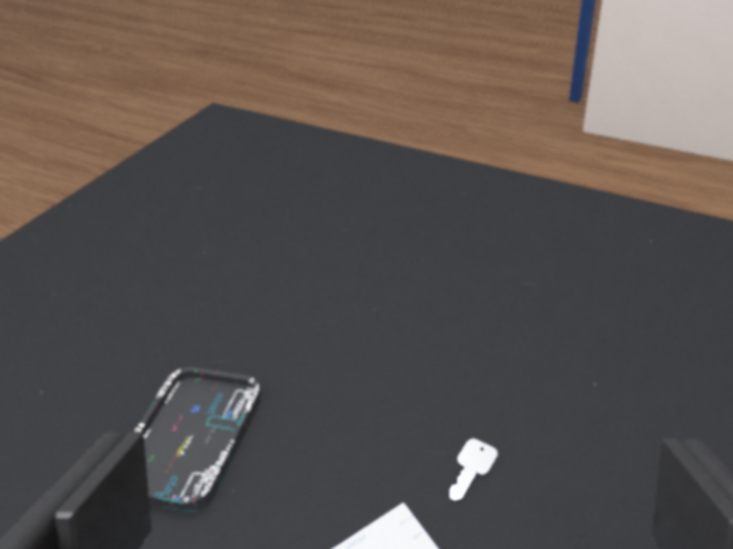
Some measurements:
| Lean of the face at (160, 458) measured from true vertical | 90° |
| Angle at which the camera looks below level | 41° |
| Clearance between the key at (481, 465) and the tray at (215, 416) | 0.16 metres |
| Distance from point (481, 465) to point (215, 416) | 0.20 metres |
